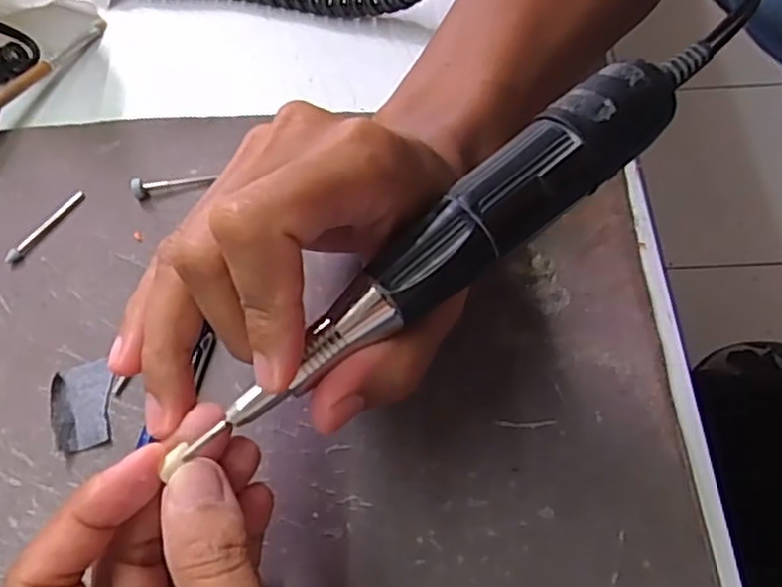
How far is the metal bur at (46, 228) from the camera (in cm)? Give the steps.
Opposite edges: (7, 263), (82, 191)
Physical size: about 4.4 cm
Apparent size = sqrt((82 - 7)^2 + (263 - 191)^2) = 104 px
Focal length: about 690 px
Depth = focal length * physical size / apparent size = 690 * 4.4 / 104 = 29.2 cm
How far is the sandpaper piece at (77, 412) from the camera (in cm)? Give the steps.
Opposite edges: (83, 363), (83, 451)
Physical size: about 3.3 cm
Apparent size = 451 - 363 = 88 px
Depth = focal length * physical size / apparent size = 690 * 3.3 / 88 = 25.9 cm
